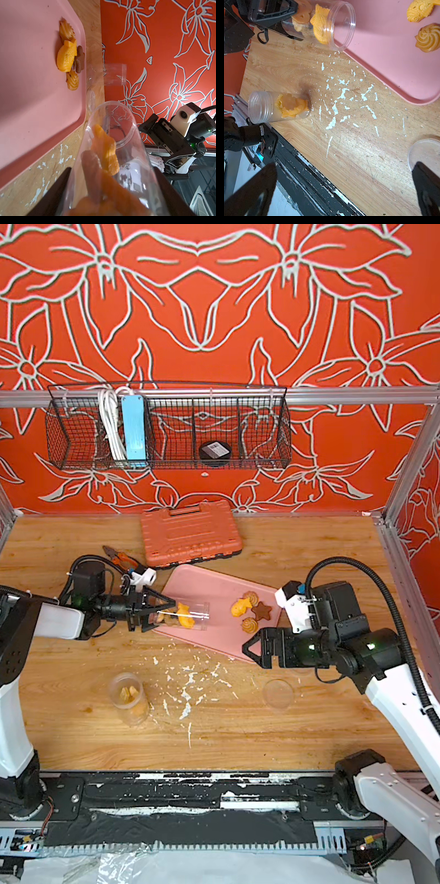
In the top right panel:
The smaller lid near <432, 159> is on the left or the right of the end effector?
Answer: Confirmed: right.
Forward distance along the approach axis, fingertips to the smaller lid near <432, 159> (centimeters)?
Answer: 9 cm along the approach axis.
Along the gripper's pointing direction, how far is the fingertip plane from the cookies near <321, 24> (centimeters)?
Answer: Around 19 cm to go.
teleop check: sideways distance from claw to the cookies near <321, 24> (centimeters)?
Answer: Should be 4 cm to the left.
